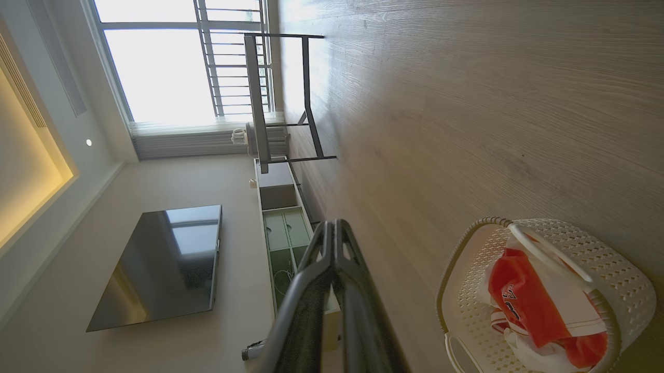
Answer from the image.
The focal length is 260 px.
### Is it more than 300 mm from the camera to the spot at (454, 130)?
yes

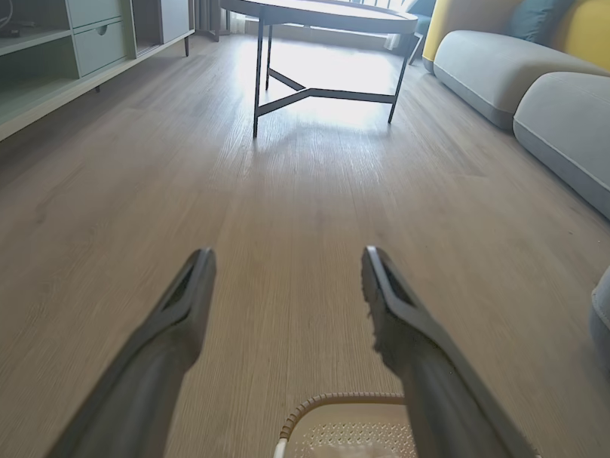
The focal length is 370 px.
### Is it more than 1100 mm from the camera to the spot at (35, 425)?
no

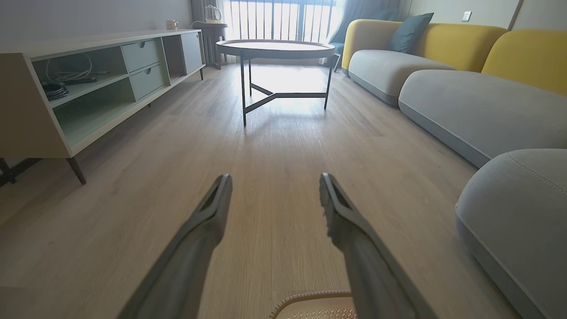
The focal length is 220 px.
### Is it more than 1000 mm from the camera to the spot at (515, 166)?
no

